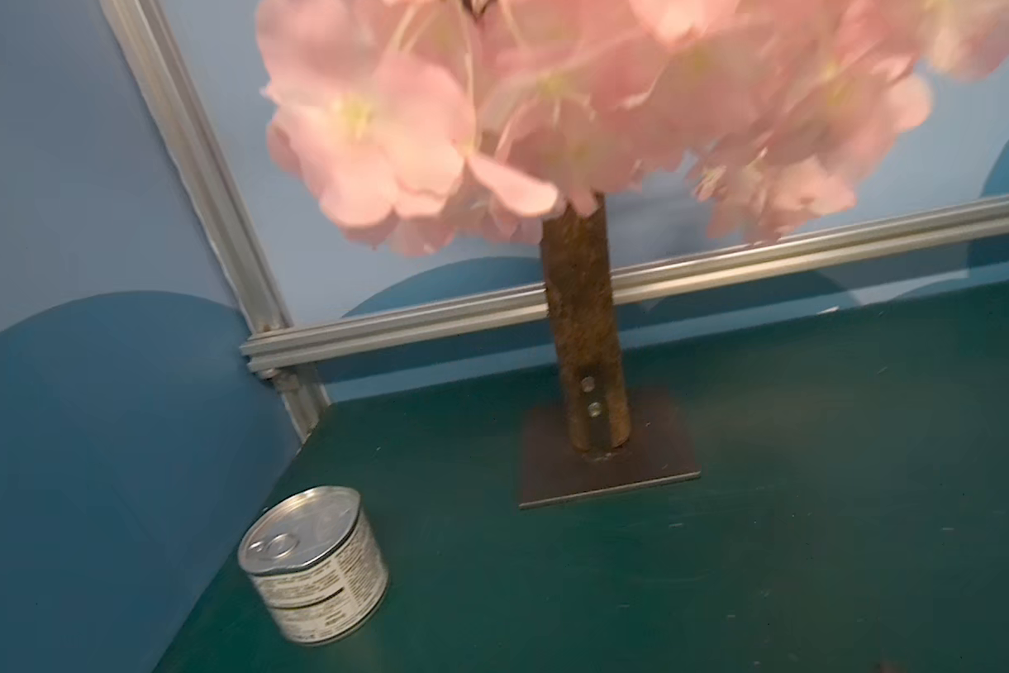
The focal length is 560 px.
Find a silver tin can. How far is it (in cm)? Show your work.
Position in the image: (311, 560)
Opposite edges: (281, 502), (359, 623)
Size in the image = sqrt((359 - 281)^2 + (623 - 502)^2) = 144 px
Physical size ≈ 8.6 cm
Depth = focal length * physical size / size in the image = 560 * 8.6 / 144 = 33.4 cm
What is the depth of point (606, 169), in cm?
19.8
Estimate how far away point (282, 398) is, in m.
0.613
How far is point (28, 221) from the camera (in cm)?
38.3
